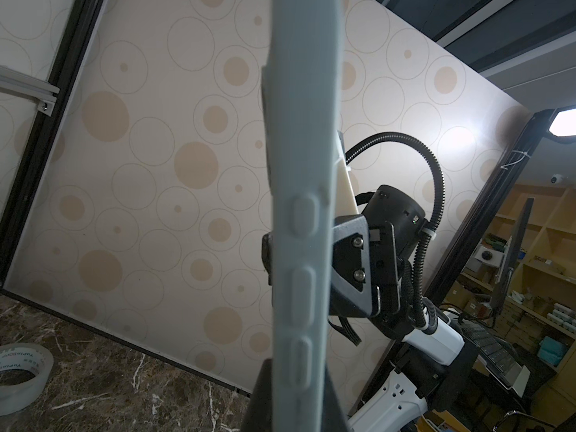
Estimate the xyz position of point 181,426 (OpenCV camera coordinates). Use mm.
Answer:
(-212, 394, 523)

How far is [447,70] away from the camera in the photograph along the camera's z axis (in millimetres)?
638

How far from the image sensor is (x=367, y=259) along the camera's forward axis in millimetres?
177

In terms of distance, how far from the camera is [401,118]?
0.651 metres

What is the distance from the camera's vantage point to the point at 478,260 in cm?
70.4

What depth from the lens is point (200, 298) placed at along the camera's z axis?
0.702 metres

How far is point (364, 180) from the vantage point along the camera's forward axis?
672 mm

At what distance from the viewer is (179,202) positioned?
65.9 centimetres

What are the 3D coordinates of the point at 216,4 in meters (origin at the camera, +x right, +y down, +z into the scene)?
(-0.157, -0.438, 0.594)

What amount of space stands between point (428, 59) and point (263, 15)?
0.399m

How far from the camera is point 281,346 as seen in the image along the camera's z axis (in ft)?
0.182

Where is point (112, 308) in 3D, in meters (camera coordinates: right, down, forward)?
(-0.458, 0.226, 0.692)

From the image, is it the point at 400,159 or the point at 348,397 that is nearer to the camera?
the point at 400,159

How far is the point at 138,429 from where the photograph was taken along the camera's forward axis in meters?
0.481

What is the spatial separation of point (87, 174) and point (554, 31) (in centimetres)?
288.8

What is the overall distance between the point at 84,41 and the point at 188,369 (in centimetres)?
75.9

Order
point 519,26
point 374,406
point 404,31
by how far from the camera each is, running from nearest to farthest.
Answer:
point 374,406, point 404,31, point 519,26

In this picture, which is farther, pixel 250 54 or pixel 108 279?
pixel 108 279

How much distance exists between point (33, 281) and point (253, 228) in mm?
566

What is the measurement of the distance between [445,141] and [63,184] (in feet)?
3.080

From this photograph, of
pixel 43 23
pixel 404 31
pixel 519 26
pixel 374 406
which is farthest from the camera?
pixel 519 26

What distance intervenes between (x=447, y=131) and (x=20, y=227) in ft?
3.486

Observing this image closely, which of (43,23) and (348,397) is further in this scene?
(348,397)
